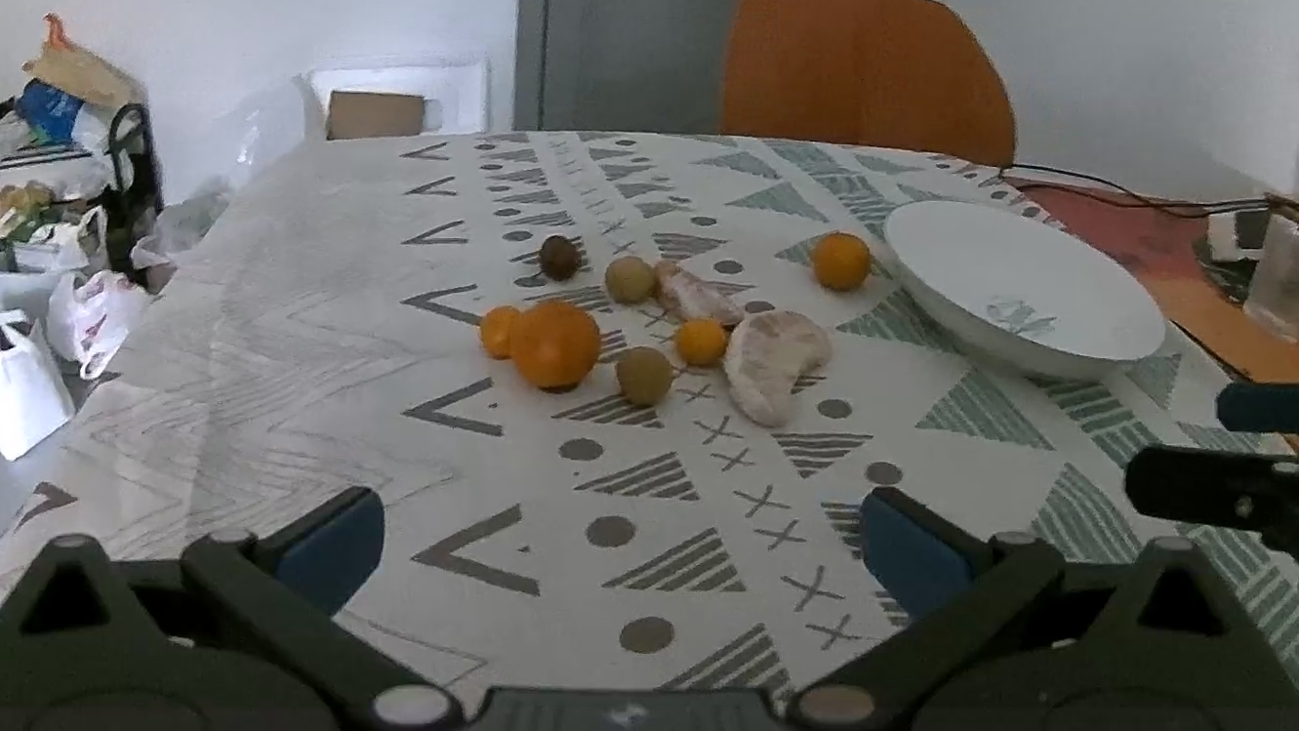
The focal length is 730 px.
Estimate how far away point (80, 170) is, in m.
1.428
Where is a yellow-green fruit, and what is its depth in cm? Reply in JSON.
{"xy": [646, 371], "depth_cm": 33.7}
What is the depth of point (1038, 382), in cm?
38.6
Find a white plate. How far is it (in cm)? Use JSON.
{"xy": [1026, 292], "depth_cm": 46.7}
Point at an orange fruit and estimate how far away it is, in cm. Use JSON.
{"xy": [554, 341], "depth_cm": 33.2}
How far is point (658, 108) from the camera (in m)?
1.911
